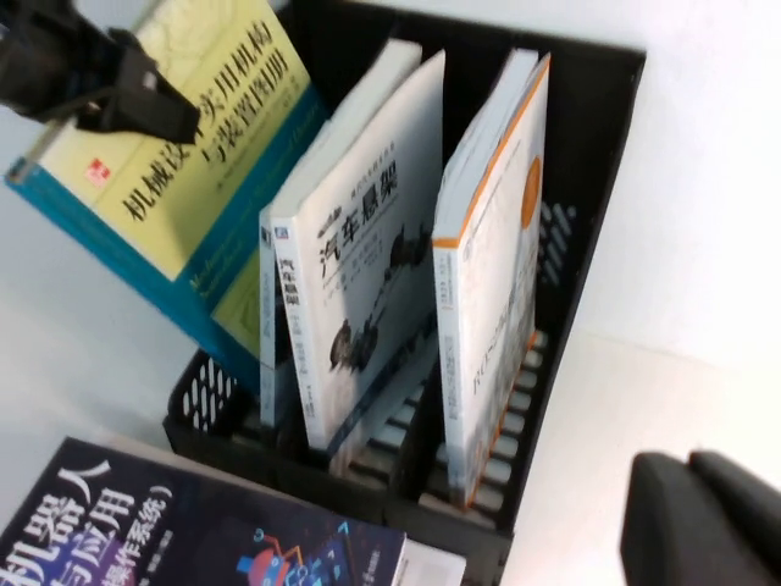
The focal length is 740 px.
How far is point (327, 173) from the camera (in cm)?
39.8
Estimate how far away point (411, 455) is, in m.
0.507
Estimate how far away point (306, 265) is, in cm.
40.7
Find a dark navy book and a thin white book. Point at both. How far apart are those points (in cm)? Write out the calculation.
Dark navy book: pixel (110, 518), depth: about 46.1 cm
Thin white book: pixel (350, 216), depth: about 43.8 cm
Gap across the image: about 23.7 cm
Depth gap = 46.1 - 43.8 = 2.3 cm
Total distance = sqrt(gap across the image^2 + depth gap^2) = sqrt(23.7^2 + 2.3^2) = 23.8 cm
